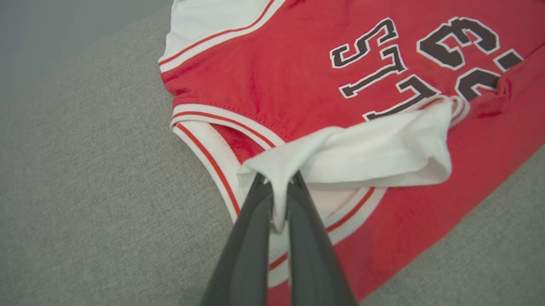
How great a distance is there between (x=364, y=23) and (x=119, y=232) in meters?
0.274

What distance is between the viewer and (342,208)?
0.135m

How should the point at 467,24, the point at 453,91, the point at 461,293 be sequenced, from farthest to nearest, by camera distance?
the point at 467,24 → the point at 453,91 → the point at 461,293

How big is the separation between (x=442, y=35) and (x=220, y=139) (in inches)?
8.47

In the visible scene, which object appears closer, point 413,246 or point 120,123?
point 413,246

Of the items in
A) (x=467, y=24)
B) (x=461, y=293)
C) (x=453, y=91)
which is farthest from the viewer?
(x=467, y=24)

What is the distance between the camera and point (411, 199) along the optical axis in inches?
5.54

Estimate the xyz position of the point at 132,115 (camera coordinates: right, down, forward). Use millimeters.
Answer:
(-131, -29, 191)

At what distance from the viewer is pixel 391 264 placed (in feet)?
0.428

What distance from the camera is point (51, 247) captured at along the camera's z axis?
0.156 meters

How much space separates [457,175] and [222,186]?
0.164 metres

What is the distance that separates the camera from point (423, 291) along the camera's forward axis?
0.414ft

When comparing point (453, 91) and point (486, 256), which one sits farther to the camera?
point (453, 91)

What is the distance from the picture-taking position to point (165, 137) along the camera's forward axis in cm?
17.7

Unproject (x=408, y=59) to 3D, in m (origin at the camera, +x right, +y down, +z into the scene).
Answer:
(0.115, -0.074, 0.173)

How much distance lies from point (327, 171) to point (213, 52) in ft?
0.496

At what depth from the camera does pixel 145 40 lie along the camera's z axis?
0.235m

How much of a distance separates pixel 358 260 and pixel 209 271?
0.099 meters

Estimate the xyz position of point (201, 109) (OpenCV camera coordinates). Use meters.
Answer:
(-0.055, -0.029, 0.162)

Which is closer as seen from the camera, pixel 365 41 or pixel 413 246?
pixel 413 246

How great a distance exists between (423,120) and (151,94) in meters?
0.219

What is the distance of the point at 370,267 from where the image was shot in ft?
0.428

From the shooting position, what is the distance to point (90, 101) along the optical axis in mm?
207
